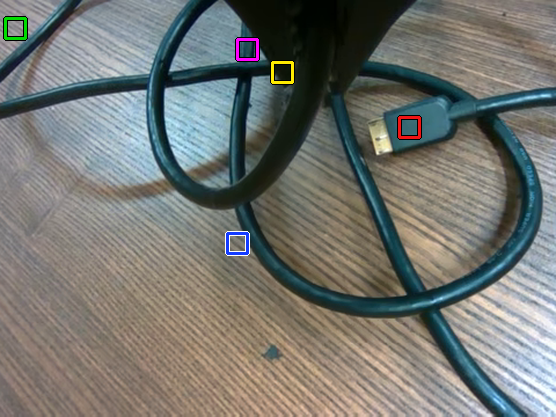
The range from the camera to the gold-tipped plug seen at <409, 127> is 12.1 cm.
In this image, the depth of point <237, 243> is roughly 14.1 cm.
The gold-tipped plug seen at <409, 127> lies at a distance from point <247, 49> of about 8.2 cm.
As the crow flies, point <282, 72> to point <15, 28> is 24.3 cm.
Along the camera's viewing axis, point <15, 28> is 24.3 cm out.
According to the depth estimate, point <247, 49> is 16.3 cm from the camera.
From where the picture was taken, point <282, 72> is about 8.0 cm away.
